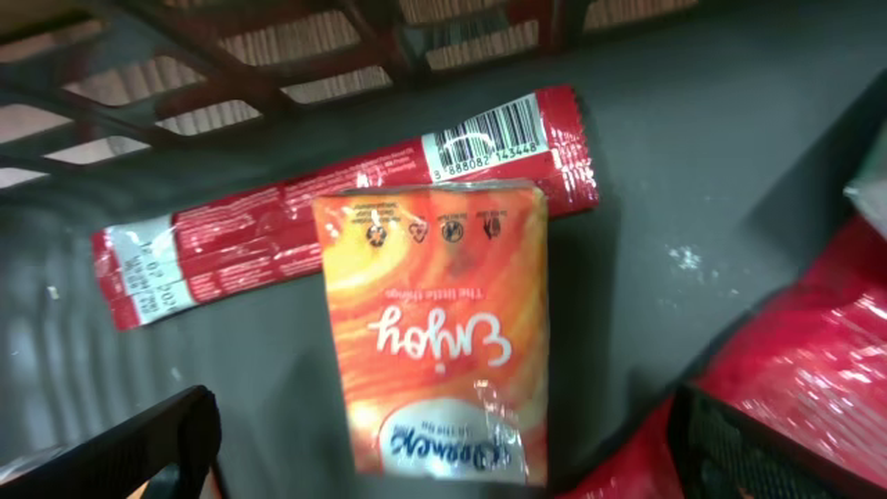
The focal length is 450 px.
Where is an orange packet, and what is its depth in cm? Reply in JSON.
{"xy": [435, 265], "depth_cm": 9.8}
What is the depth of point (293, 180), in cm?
13.4
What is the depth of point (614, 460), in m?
0.12
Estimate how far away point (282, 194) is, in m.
0.13
